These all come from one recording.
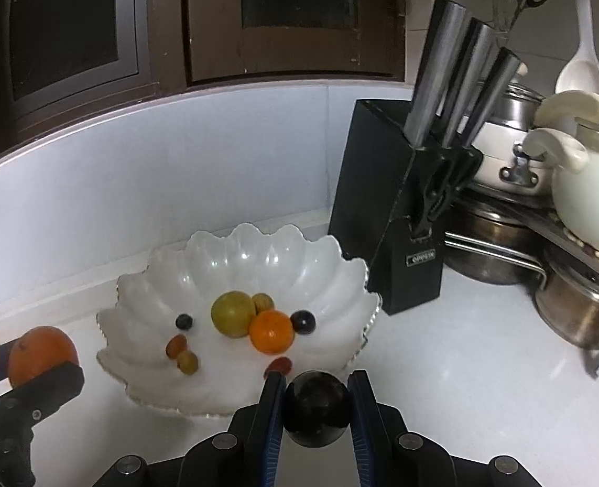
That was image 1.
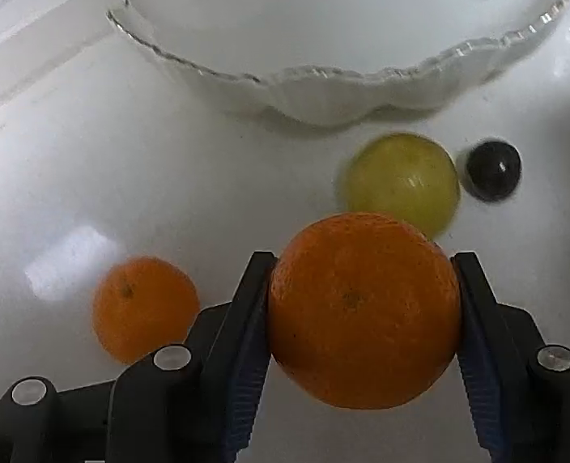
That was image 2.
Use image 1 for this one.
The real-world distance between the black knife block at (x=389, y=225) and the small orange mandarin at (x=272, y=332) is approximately 158 mm.
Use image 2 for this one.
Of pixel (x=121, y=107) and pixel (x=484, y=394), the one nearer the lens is pixel (x=484, y=394).
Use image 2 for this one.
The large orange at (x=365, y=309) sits 94 mm from the camera.
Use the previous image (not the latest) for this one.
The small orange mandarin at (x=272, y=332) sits 300 mm from the camera.
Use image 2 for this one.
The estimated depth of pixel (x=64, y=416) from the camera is 76 mm.
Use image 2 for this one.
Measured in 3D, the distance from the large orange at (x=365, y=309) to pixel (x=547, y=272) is 138 mm.
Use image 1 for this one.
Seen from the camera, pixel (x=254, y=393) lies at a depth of 268 mm.
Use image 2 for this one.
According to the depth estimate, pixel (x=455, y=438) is 168 mm from the camera.
